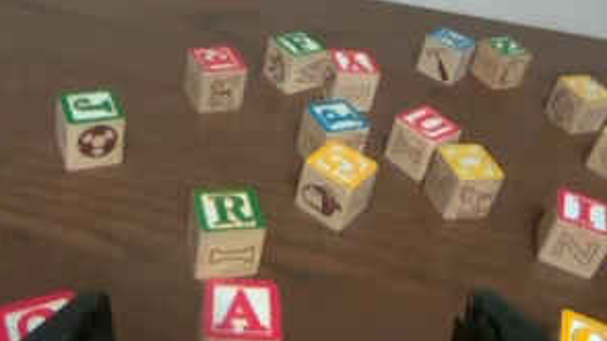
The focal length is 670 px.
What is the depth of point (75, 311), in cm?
8.5
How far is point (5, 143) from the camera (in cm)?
36.4
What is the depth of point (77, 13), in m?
0.499
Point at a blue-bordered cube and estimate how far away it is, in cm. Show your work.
Location: (335, 122)
Edge pixels: (300, 130), (368, 124)
Size in pixels = sqrt((368 - 300)**2 + (130 - 124)**2) = 68 px
Physical size ~ 3.9 cm
Distance = focal length * physical size / size in pixels = 670 * 3.9 / 68 = 38.4 cm
